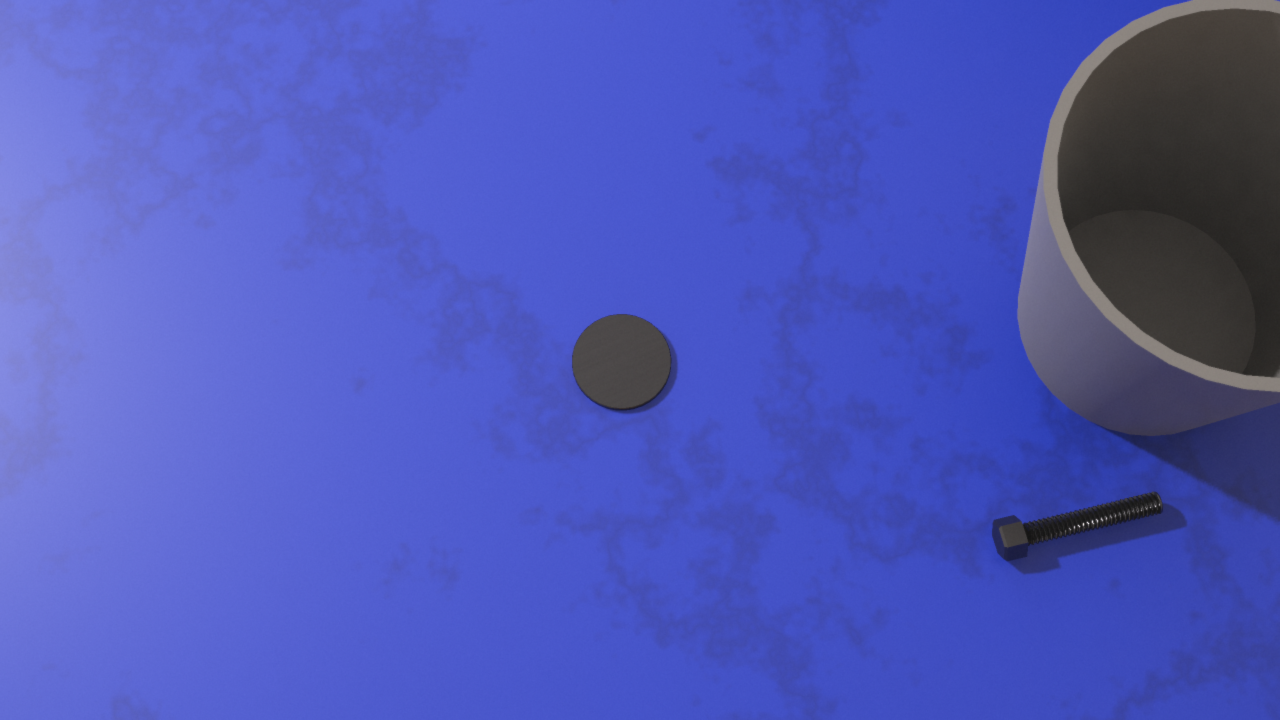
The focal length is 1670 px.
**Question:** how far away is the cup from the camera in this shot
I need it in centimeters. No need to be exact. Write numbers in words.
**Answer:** Forty-four centimetres

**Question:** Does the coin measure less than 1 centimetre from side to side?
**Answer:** No

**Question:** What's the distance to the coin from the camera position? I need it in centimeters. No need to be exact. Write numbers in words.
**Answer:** Forty-three centimetres

